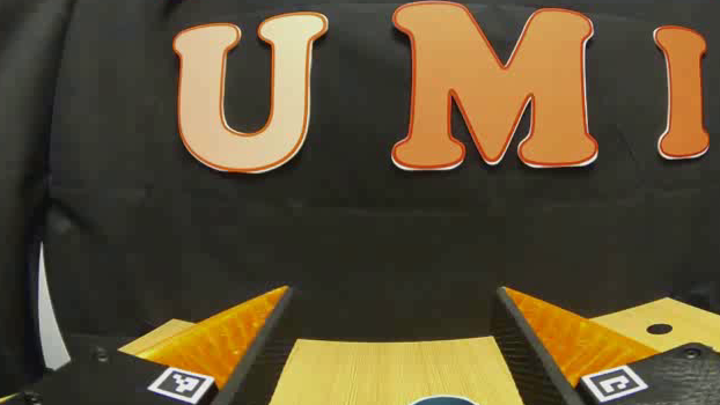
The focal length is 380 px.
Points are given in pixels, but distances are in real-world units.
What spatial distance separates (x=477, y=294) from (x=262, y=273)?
0.412 metres

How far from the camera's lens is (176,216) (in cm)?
68.6

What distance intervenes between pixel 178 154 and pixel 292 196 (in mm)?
246

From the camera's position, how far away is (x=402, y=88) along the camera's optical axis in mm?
588

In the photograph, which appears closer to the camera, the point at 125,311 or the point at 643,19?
the point at 643,19

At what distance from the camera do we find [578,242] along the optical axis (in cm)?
63.0

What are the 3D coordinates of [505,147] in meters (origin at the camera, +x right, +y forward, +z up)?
(0.250, 0.595, 0.101)

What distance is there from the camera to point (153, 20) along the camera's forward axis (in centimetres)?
61.3

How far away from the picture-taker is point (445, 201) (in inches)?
24.88

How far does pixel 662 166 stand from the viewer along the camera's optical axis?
57.7 centimetres

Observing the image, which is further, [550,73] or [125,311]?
[125,311]

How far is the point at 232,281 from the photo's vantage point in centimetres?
70.9

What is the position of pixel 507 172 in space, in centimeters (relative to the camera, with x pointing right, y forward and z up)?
(25.9, 61.3, 5.2)

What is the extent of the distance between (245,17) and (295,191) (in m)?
0.380

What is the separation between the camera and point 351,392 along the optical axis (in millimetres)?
602

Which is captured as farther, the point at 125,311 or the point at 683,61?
the point at 125,311

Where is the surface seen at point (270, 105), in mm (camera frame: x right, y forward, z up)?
(-161, 617, 187)

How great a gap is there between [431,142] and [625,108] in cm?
39.9

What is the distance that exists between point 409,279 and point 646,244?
520 mm

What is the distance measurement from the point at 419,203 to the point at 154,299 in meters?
0.652

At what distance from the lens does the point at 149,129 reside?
65.3 centimetres
